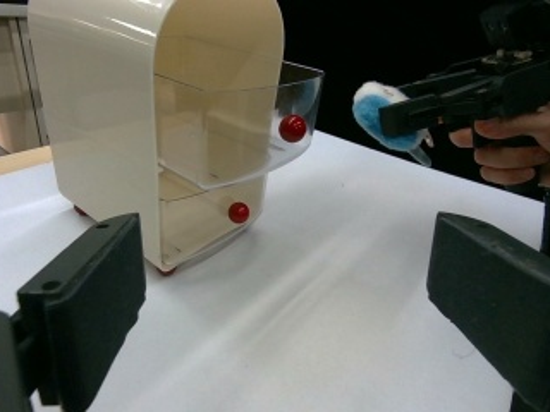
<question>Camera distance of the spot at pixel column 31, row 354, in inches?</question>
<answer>~2.3 inches.</answer>
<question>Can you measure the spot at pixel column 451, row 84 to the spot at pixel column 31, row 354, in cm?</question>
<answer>~34.3 centimeters.</answer>
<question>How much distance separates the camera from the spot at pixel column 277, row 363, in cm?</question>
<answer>~25.0 centimeters.</answer>
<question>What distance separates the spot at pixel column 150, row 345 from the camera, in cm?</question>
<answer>~24.8 centimeters.</answer>
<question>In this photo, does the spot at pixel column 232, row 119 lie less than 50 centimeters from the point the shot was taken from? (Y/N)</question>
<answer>Y.</answer>
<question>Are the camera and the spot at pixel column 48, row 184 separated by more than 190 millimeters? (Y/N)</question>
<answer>Y.</answer>
